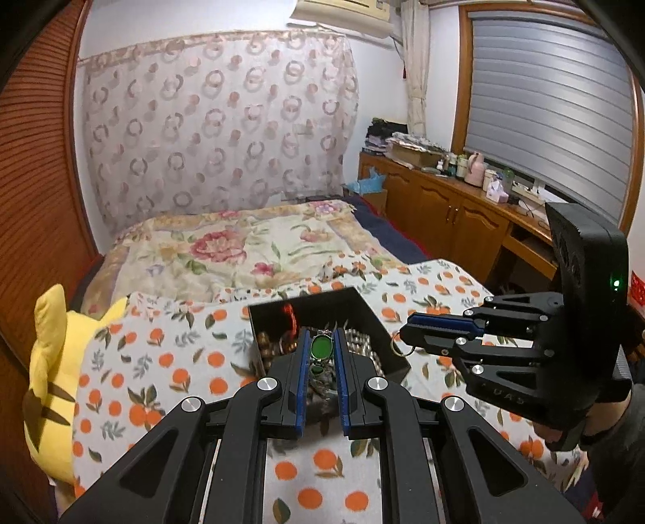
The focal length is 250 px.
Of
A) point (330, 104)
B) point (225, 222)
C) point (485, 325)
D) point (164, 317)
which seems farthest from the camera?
point (330, 104)

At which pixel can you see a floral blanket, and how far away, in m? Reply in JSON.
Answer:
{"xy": [242, 245], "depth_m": 1.029}

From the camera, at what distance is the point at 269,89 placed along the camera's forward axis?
4.933ft

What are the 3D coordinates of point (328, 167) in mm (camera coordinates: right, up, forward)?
(53, 938, 2024)

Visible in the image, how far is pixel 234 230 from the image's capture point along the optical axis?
3.739ft

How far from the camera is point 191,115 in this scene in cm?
137.7

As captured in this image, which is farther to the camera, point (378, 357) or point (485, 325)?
point (378, 357)

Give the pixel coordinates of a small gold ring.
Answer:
(401, 347)

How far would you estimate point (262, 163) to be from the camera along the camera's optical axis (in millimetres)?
1843

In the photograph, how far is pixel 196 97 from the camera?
4.293ft

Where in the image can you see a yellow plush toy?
[53,363]

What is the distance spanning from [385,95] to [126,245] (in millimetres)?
2356

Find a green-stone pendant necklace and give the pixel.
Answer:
(321, 349)

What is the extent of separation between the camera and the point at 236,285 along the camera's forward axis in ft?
2.580

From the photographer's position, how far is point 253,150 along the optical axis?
175.0cm

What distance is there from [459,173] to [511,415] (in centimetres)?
181.9

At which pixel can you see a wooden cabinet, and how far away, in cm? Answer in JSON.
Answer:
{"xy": [444, 209], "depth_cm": 144.1}

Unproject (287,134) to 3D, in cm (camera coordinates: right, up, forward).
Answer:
(-28.5, 114.2, 177.9)

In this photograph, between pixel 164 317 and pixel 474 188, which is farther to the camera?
pixel 474 188

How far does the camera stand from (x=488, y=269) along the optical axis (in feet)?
3.986

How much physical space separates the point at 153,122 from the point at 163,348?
1898 mm

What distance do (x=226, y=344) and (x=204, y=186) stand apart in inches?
73.04

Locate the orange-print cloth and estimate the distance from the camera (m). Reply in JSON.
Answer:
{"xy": [182, 363], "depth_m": 0.247}
